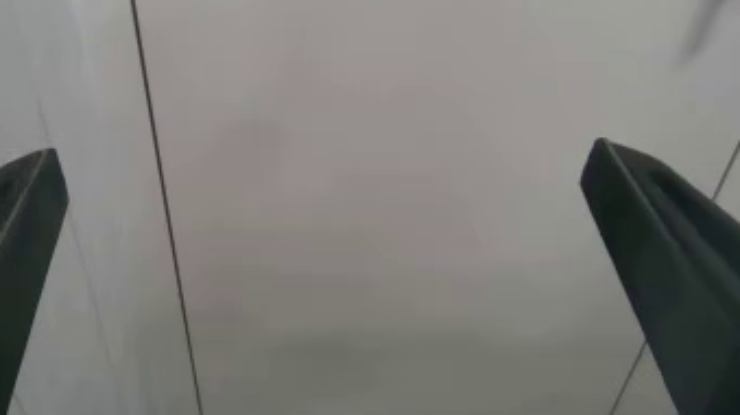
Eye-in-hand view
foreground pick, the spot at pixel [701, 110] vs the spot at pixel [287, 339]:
The spot at pixel [701, 110].
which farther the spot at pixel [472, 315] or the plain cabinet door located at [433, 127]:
The spot at pixel [472, 315].
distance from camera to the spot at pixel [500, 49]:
45 cm.
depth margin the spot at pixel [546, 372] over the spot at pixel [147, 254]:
19 cm.
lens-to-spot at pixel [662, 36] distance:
46 cm.
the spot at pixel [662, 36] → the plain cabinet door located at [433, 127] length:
15 cm.
